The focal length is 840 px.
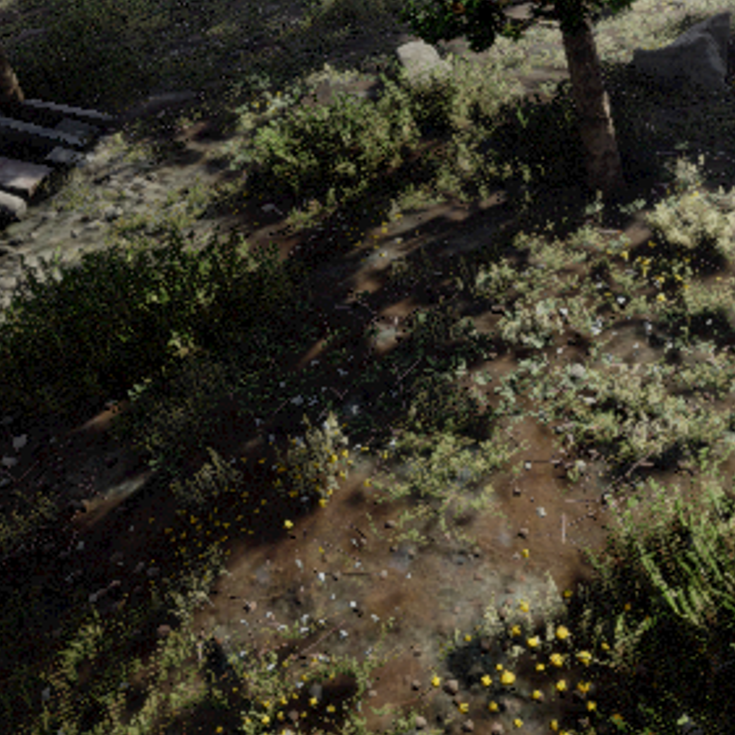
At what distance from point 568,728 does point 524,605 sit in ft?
1.91

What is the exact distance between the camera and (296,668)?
4.83 meters

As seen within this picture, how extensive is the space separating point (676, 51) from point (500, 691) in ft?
28.6

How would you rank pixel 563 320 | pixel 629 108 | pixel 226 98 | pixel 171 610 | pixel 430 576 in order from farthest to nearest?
pixel 226 98 → pixel 629 108 → pixel 563 320 → pixel 171 610 → pixel 430 576

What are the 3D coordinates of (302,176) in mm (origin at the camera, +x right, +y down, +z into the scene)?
(-678, -2098, 9175)

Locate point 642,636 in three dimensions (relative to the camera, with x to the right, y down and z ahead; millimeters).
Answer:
(1406, 1331, 4369)

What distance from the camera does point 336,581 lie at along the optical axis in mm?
5114

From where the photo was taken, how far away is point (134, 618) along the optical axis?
5.37 meters

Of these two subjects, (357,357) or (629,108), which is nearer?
(357,357)

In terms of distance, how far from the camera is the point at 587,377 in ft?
19.2

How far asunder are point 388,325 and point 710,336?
2.54 metres

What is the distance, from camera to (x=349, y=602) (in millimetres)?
4996

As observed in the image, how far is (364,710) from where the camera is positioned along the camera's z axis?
14.9 ft

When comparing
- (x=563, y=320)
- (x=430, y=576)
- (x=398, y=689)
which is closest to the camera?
(x=398, y=689)

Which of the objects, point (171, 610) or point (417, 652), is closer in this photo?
point (417, 652)

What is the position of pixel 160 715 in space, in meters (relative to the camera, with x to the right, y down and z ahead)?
(-0.92, 1.61, 4.80)

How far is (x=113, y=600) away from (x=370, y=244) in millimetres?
3708

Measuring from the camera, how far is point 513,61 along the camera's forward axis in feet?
37.6

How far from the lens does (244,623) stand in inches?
198

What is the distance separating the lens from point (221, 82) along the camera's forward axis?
12361 millimetres

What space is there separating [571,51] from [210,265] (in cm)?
365

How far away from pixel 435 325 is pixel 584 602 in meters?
2.68

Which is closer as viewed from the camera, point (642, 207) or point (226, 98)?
point (642, 207)
